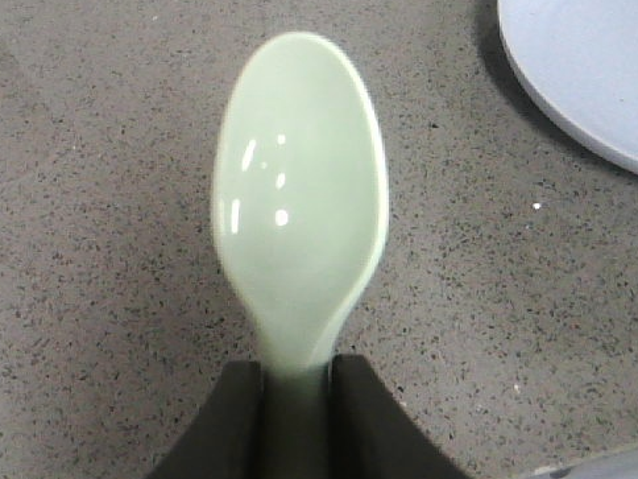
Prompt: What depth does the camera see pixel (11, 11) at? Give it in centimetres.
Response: 40.9

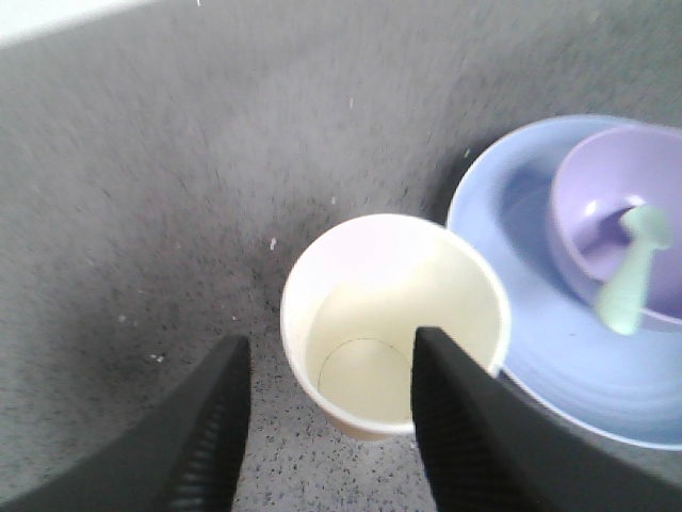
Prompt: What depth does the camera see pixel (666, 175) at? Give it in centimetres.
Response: 35.1

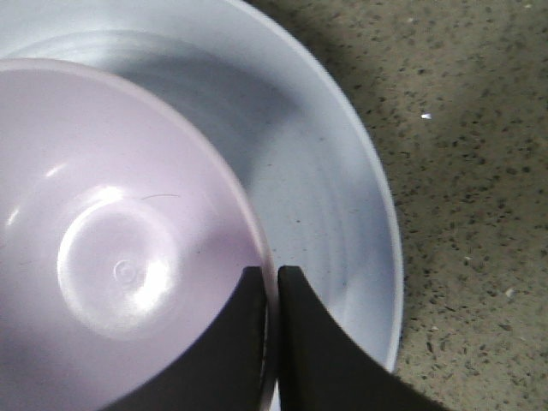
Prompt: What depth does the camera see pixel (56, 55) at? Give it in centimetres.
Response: 16.9

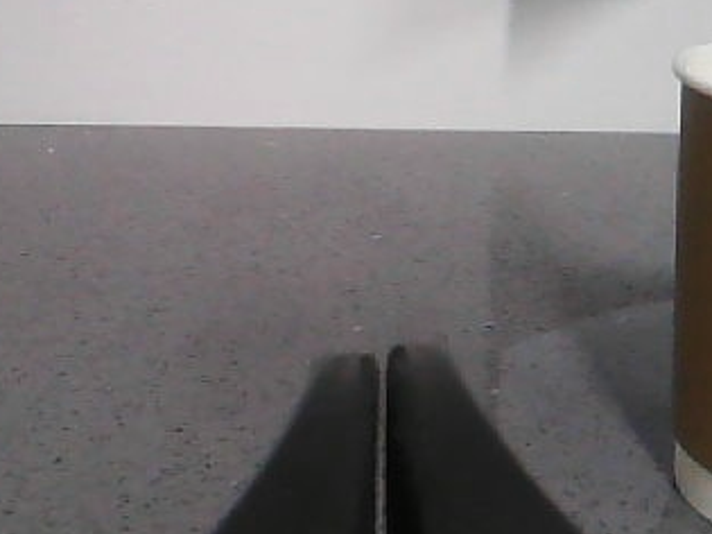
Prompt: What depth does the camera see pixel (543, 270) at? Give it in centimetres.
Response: 49.8

